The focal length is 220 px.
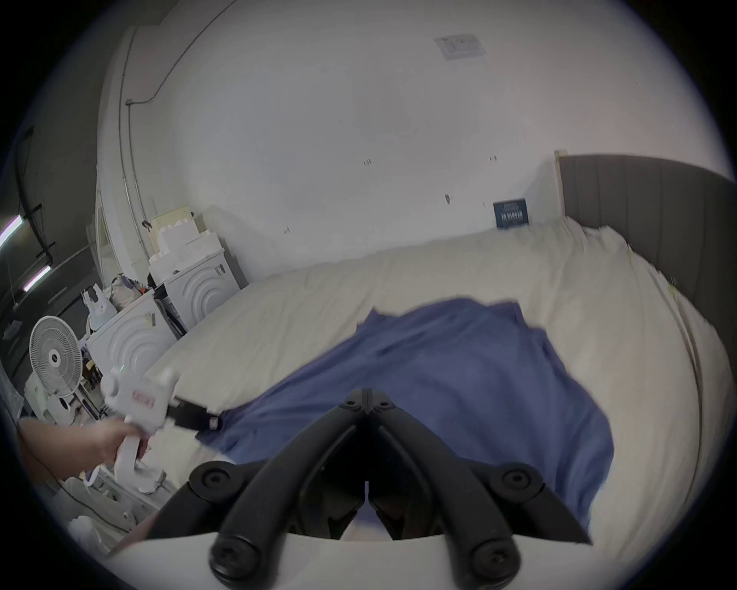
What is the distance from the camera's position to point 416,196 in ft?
3.252

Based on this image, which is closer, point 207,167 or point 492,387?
point 492,387

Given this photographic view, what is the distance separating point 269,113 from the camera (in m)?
0.927

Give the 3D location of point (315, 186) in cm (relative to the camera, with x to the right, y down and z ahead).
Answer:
(-29.8, -61.4, 110.7)

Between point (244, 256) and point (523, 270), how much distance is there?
175.4 cm

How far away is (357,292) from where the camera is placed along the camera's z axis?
70.6cm

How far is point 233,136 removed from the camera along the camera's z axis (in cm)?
104.3

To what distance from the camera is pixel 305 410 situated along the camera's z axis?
1.086ft

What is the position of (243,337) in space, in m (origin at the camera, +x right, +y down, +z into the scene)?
(-0.438, 0.147, 0.671)

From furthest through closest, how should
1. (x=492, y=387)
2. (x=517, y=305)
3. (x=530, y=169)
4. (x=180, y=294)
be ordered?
1. (x=180, y=294)
2. (x=530, y=169)
3. (x=517, y=305)
4. (x=492, y=387)

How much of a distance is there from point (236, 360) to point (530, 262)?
889 mm

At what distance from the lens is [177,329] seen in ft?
3.429

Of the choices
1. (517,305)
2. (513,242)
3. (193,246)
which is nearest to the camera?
(517,305)

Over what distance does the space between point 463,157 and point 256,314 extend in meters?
1.169

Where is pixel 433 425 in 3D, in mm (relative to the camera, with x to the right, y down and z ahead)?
(84, 167, 240)

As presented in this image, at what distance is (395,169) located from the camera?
95.4cm

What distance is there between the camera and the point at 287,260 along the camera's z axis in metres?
1.413

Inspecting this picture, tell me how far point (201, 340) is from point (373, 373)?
2.852 ft

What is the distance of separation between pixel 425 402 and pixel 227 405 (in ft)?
1.394

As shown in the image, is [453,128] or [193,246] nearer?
[453,128]

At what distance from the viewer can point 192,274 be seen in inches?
45.22

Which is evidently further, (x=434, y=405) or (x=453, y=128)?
(x=453, y=128)

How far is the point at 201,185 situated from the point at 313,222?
1.176 meters
